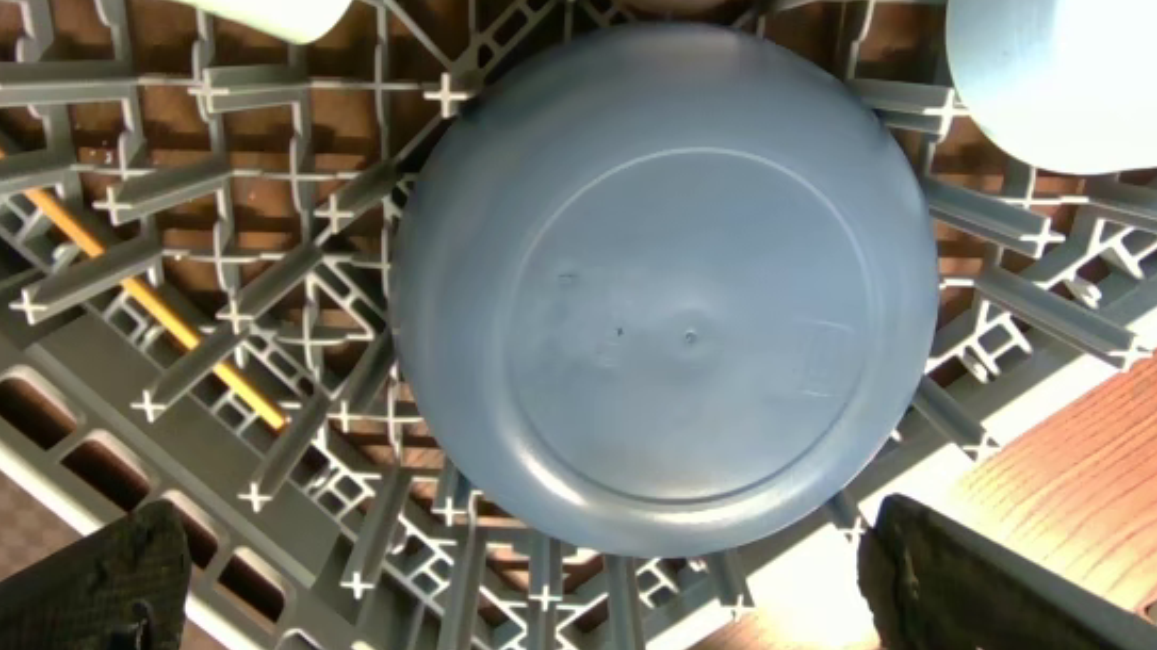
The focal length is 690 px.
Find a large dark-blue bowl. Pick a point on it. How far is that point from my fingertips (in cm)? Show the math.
Where the fingertips would meet: at (512, 560), depth ≈ 9.5 cm
Large dark-blue bowl: at (665, 288), depth ≈ 21.4 cm
Ahead = object depth - fingertip depth = 21.4 - 9.5 = 11.9 cm
Right of the fingertips ≈ 4.7 cm
Down from the fingertips ≈ -4.0 cm
Straight-line distance = sqrt(ahead^2 + right^2 + down^2) = sqrt(11.9^2 + 4.7^2 + (-4.0)^2) = 13.4 cm
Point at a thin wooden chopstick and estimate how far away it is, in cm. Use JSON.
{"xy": [94, 246], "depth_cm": 31.1}
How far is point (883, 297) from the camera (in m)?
0.214
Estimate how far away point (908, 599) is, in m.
0.085
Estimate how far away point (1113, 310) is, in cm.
28.9
